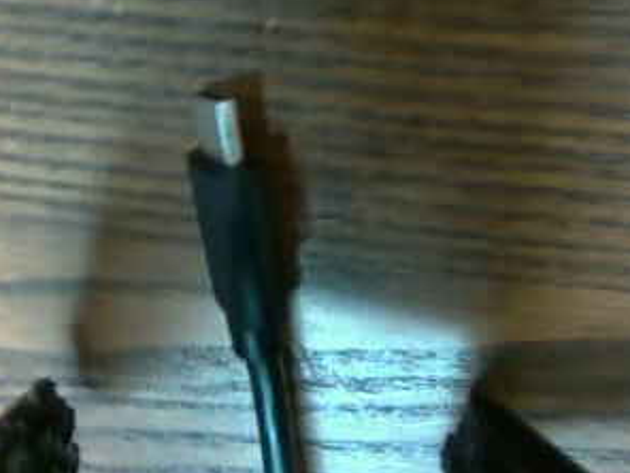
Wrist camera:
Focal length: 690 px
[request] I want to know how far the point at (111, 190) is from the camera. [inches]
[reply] roughly 3.4in
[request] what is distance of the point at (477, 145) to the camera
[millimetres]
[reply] roughly 79mm
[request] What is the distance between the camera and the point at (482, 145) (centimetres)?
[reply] roughly 7.9cm
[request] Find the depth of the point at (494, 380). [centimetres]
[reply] roughly 9.6cm
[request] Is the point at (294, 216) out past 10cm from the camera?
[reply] no
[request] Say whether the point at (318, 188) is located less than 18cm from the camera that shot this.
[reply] yes
